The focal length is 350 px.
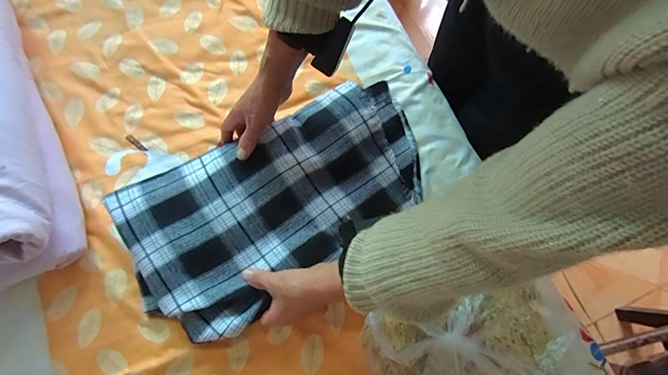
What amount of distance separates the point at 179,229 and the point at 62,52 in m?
0.420

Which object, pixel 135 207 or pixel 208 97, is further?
pixel 208 97

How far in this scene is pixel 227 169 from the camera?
0.504 meters

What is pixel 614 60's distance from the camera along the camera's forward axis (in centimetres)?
16.4

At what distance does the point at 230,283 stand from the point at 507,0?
435 millimetres

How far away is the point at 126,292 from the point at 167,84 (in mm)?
342

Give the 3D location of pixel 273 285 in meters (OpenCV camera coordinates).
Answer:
(-0.072, 0.117, 0.418)

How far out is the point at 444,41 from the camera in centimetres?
63.4

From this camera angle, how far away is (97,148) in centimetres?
57.0

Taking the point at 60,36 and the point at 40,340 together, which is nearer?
the point at 40,340

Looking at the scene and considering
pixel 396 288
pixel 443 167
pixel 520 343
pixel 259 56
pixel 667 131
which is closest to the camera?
pixel 667 131

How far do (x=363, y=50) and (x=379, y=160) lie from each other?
20.2 centimetres

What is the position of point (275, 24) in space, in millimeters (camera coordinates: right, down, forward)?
(-66, -186, 398)

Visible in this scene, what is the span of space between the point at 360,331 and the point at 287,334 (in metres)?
0.104

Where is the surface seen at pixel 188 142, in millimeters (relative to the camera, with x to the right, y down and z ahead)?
(-240, -75, 579)

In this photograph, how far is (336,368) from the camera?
479 mm

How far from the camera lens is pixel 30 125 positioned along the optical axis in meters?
0.526

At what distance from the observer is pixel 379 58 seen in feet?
1.968

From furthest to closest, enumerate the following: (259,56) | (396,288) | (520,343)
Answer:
(259,56), (520,343), (396,288)

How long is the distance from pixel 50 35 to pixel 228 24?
0.315m

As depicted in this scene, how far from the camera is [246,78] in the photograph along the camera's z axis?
60.9 cm

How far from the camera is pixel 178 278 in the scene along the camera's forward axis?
18.27 inches
